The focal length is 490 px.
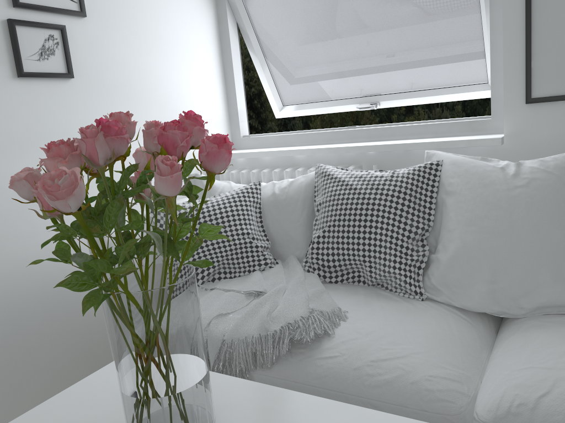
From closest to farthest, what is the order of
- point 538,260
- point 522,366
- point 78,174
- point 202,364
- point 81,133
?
point 78,174
point 81,133
point 202,364
point 522,366
point 538,260

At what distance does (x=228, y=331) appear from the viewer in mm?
1458

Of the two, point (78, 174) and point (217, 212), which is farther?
point (217, 212)

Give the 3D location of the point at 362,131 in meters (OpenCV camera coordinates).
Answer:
(0.39, -0.39, 2.36)

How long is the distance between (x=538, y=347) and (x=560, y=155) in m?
0.64

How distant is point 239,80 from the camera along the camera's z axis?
2.71 meters

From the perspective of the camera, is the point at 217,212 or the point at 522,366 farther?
the point at 217,212

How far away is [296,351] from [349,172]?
78 cm

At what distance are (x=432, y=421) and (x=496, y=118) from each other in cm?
137

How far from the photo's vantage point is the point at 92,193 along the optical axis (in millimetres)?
1974

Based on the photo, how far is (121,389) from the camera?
0.86 metres

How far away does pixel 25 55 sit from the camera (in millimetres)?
1717

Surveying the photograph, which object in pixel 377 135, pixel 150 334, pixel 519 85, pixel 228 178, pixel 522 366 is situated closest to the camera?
pixel 150 334

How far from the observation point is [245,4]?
2616 millimetres

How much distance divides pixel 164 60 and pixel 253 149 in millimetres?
644

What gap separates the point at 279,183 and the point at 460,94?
1084mm

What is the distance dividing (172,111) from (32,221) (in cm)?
87

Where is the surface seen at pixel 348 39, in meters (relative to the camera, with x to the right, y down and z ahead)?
(0.34, -0.88, 2.52)

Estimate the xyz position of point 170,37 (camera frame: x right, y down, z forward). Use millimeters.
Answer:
(-534, -834, 2338)

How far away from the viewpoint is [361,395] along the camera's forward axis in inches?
48.9

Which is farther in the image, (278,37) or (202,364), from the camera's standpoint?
(278,37)

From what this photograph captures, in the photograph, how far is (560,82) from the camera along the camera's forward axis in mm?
1780

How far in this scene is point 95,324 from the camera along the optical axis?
2.00 meters
